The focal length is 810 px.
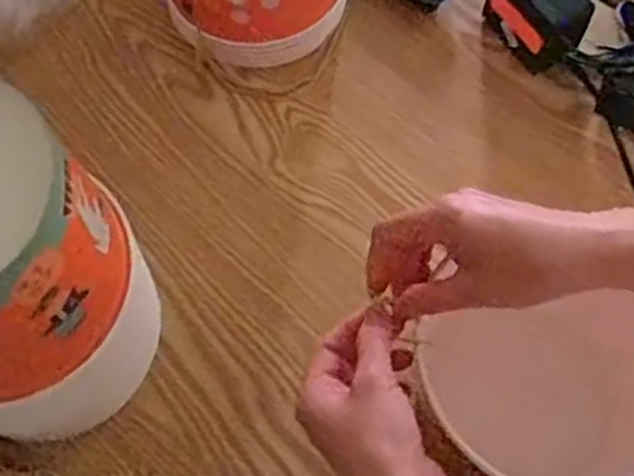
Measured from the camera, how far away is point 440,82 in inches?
27.68

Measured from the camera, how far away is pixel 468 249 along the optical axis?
0.446 m

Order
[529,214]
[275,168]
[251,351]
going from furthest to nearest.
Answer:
[275,168], [251,351], [529,214]

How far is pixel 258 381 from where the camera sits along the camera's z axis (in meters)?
0.599

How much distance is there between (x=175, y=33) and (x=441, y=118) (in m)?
0.253

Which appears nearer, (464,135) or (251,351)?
(251,351)

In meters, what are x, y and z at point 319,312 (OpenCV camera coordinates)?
(0.001, 0.054, 0.618)

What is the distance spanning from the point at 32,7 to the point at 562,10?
44.2 centimetres

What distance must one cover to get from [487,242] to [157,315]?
279 mm

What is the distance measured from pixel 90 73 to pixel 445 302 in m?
0.397

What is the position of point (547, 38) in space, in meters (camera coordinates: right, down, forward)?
(0.189, -0.164, 0.663)

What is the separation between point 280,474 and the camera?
1.888ft

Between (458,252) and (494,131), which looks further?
(494,131)

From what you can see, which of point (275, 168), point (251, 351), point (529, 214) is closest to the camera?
point (529, 214)

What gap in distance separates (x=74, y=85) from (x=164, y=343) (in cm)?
24.2

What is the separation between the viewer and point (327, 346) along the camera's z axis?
18.95 inches

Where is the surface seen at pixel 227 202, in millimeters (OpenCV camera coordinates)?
(-73, -29, 655)

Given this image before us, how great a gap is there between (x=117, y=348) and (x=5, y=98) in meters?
0.245

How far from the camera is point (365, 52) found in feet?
2.302

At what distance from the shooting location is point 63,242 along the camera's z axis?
400 millimetres

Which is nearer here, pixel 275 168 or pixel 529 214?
pixel 529 214

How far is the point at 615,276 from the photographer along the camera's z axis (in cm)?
43.1

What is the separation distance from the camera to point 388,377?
0.434 meters
